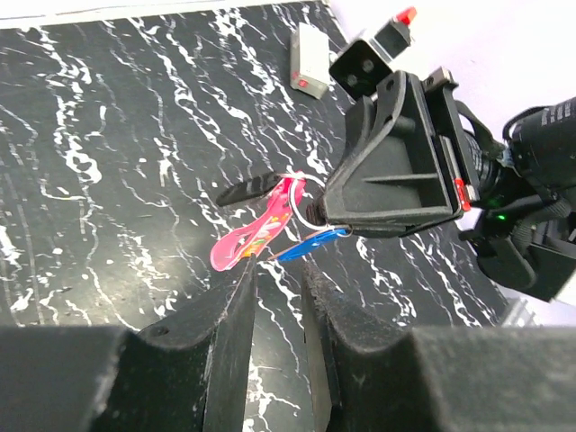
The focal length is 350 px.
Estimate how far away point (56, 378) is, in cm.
3.1
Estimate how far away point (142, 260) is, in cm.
38.4
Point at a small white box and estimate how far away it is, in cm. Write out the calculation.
Position in the image: (309, 44)
Endpoints: (291, 60), (328, 60)
Apparent span = 328 − 291 = 37 px
Actual span ≈ 6.3 cm
Depth = focal length × actual span / apparent span = 350 × 6.3 / 37 = 59.6 cm
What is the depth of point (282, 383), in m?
0.415
